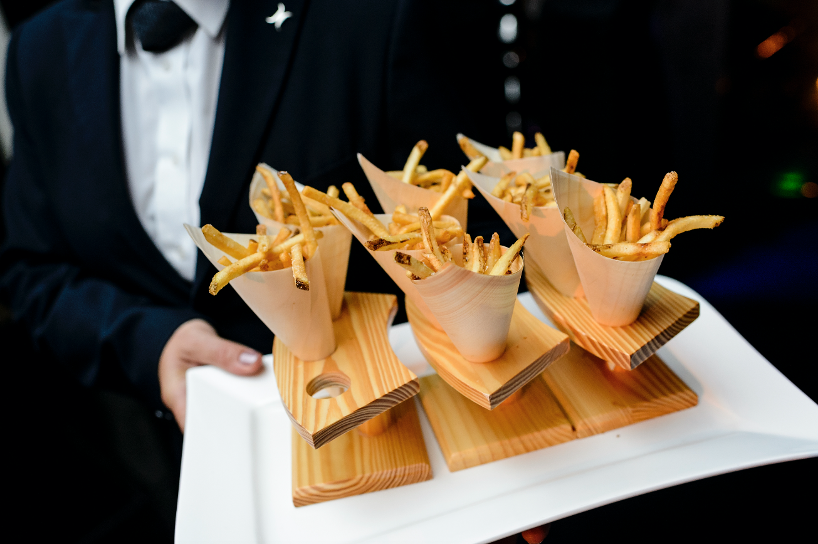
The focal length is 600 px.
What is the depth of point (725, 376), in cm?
51.2
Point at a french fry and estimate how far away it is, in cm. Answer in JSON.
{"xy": [300, 214], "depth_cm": 43.5}
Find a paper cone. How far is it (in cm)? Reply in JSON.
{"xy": [596, 269], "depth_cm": 42.0}
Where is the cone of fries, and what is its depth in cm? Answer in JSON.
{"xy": [617, 241], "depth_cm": 42.9}
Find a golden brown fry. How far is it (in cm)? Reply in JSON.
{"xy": [348, 211], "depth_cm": 42.9}
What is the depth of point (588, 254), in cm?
41.6
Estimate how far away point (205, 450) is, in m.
0.504
